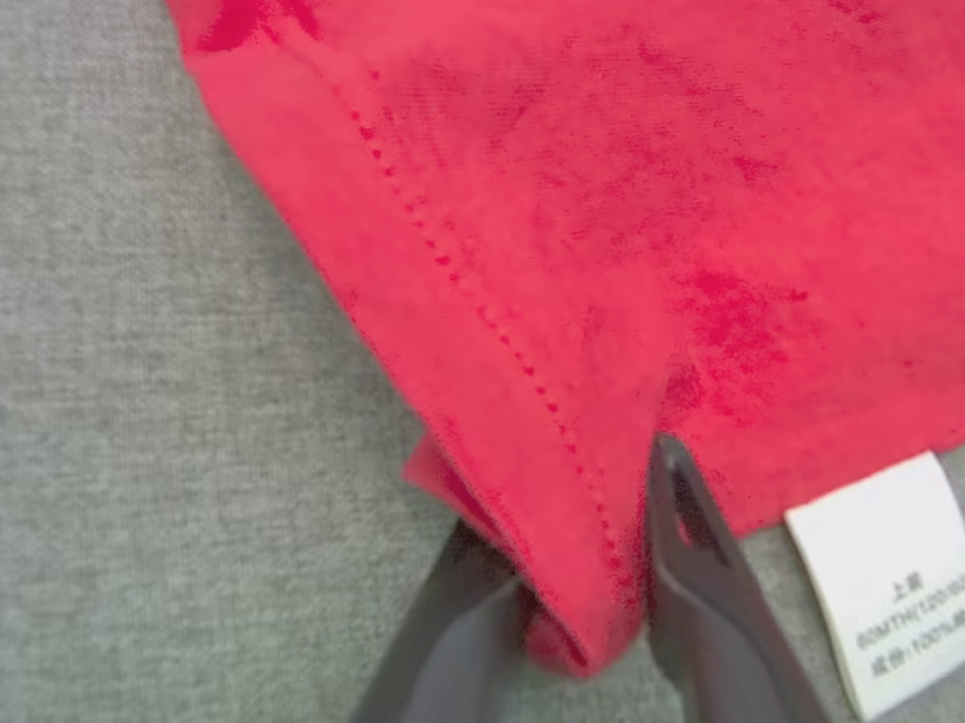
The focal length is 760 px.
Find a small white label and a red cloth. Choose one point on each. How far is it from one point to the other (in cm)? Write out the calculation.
Small white label: at (886, 547), depth ≈ 11.1 cm
Red cloth: at (755, 167), depth ≈ 12.2 cm
Difference in the image plane ≈ 6.2 cm
Depth difference = 12.2 - 11.1 = 1.1 cm
Distance = √(difference in the image plane² + depth difference²) = √(6.2² + 1.1²) = 6.3 cm
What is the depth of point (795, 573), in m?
0.109
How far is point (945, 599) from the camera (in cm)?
11.2
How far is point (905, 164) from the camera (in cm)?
13.0
